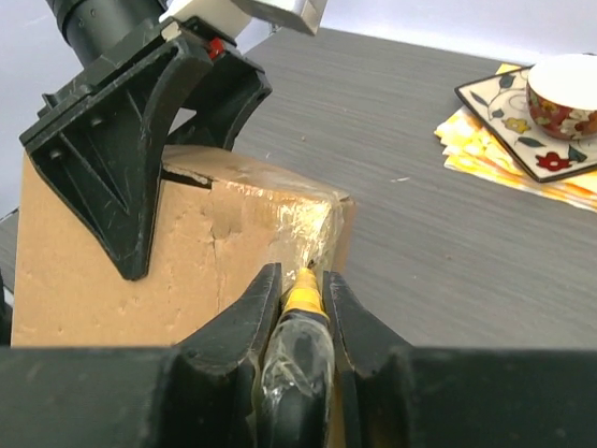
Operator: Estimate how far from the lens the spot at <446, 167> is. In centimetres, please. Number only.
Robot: 52.1
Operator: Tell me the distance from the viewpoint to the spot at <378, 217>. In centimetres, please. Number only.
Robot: 48.2
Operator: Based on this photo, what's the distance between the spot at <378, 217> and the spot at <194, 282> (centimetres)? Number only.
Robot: 30.5
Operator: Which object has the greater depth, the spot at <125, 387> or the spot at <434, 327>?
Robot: spot at <434, 327>
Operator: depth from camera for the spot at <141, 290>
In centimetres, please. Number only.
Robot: 22.7
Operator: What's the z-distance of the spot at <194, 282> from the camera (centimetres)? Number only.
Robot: 21.6
